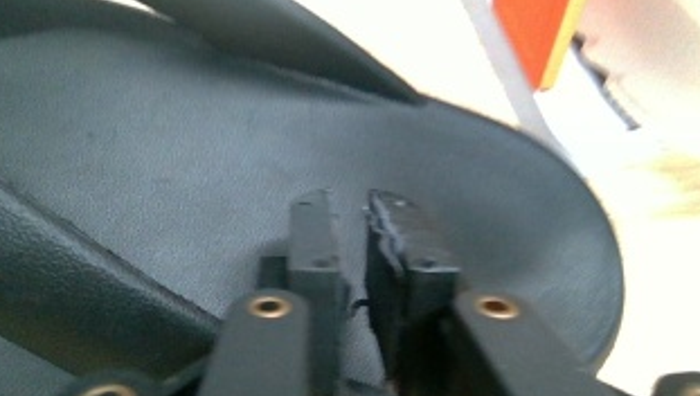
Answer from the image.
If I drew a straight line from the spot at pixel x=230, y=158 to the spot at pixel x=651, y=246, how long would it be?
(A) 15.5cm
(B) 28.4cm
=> (A)
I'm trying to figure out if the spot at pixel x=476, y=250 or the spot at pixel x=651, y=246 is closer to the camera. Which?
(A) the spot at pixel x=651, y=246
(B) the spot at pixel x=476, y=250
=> (B)
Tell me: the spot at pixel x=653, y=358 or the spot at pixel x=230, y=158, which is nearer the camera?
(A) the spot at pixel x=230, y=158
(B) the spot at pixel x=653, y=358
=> (A)
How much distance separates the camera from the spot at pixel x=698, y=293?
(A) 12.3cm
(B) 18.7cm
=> (B)
